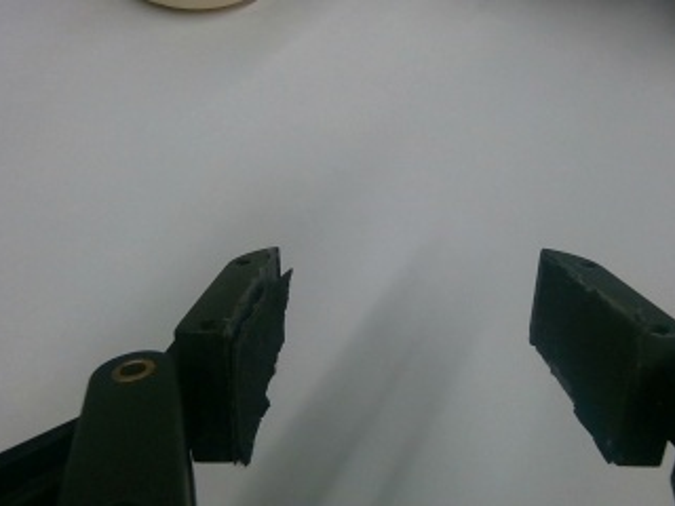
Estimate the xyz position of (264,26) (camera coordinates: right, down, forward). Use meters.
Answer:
(-0.040, -0.127, 0.257)

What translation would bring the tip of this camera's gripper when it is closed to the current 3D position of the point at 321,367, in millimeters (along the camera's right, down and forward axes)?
(-24, 36, 59)

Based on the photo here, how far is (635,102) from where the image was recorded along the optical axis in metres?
0.246

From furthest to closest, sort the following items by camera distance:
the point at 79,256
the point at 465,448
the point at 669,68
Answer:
the point at 669,68
the point at 79,256
the point at 465,448

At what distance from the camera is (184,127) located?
0.221 meters

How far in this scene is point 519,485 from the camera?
15.3 centimetres

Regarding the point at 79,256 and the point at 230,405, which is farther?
the point at 79,256

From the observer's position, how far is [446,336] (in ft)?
0.582

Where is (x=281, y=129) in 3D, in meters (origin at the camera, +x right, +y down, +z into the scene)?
(-0.027, -0.060, 0.223)

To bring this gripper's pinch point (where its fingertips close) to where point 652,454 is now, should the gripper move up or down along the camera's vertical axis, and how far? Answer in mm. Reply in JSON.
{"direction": "down", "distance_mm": 26}

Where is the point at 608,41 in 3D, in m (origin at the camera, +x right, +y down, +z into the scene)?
(0.169, -0.132, 0.271)

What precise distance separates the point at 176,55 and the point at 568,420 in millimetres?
250

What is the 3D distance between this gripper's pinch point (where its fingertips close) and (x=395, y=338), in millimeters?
70

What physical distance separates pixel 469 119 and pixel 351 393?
152 mm

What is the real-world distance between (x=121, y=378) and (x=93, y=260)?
0.138 m

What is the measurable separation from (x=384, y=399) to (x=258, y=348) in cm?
9.6

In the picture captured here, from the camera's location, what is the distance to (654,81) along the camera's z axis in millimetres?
256

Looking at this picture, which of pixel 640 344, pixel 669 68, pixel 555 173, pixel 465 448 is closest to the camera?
pixel 640 344

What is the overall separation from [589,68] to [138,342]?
10.85 inches

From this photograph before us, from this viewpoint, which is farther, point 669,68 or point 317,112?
point 669,68

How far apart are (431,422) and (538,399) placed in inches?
1.69

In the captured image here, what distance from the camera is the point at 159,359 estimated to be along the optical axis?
0.069m

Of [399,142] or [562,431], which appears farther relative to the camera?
[399,142]

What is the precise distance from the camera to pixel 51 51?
9.45 inches

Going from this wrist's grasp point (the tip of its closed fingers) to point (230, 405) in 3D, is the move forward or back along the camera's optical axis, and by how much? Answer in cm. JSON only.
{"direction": "back", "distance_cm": 4.1}

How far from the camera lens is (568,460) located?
6.21 inches

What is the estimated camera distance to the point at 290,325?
17.7 centimetres
